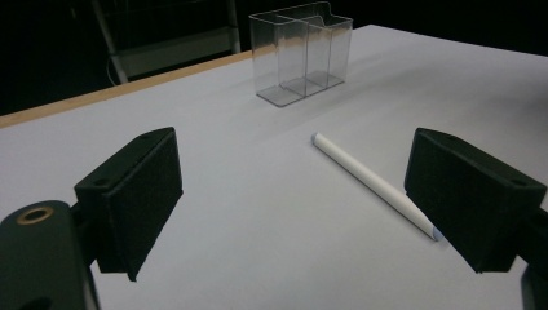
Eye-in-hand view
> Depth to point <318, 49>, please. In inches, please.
Close to 13.9 in.
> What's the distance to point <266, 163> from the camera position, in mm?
Its depth is about 275 mm.
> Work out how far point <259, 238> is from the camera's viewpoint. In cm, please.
20.6 cm, roughly.
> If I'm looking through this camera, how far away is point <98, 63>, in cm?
Roughly 160.0 cm.
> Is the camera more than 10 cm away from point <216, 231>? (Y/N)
Y
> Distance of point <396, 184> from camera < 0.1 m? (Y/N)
N
